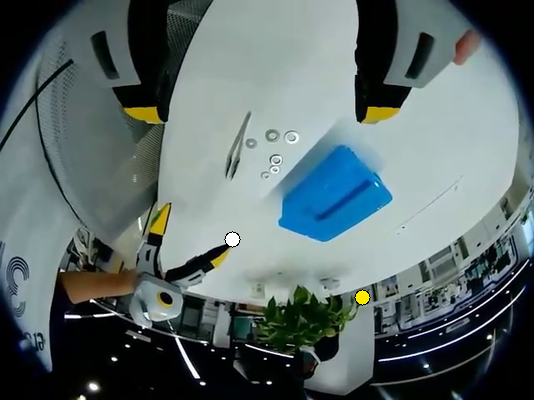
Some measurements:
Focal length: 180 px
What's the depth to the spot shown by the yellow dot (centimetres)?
Estimated at 226.4 cm.
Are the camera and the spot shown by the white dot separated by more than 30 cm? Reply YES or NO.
YES.
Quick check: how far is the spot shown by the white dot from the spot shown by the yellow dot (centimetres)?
Roughly 292.9 cm.
